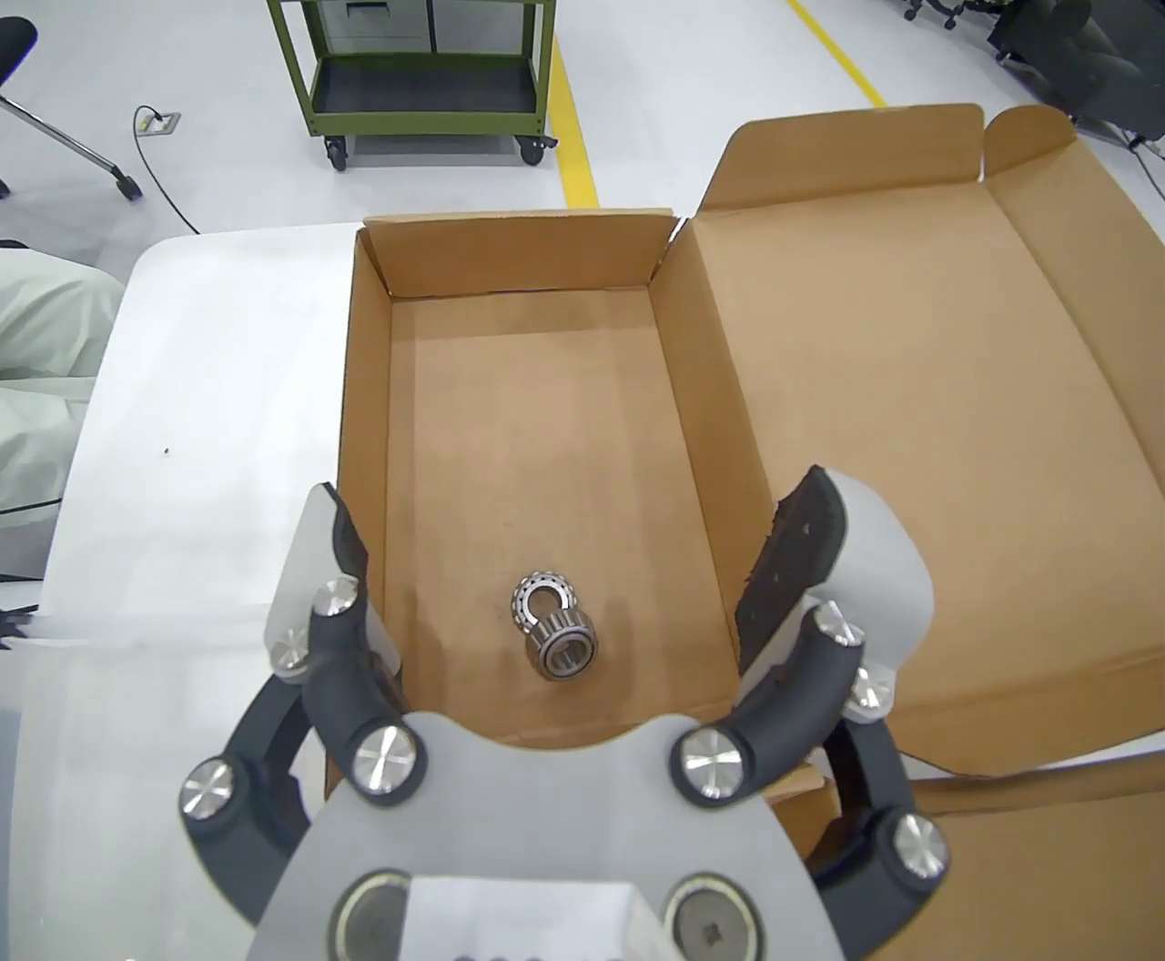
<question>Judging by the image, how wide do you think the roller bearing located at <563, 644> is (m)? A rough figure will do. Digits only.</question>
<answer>0.04</answer>
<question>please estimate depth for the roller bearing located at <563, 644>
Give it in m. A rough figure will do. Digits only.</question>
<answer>0.22</answer>
